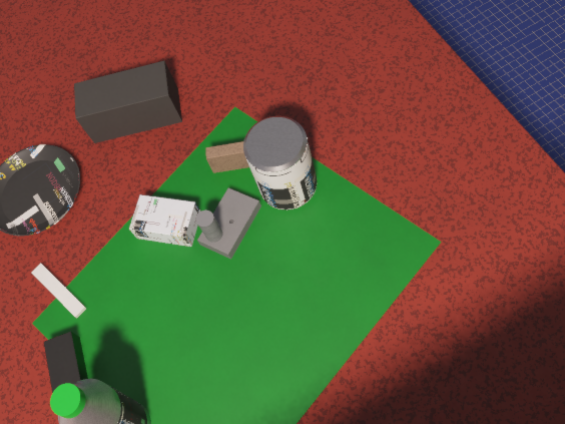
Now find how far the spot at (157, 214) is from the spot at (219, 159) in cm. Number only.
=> 10
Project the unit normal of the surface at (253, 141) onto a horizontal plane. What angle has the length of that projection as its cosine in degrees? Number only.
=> 90
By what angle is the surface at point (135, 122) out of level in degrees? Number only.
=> 90
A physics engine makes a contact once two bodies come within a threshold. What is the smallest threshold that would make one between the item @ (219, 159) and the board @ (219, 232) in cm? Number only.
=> 3
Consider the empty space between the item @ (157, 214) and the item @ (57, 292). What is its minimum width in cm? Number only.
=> 11
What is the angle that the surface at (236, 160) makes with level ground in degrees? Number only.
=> 90
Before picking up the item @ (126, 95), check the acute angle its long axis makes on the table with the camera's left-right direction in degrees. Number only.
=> 10
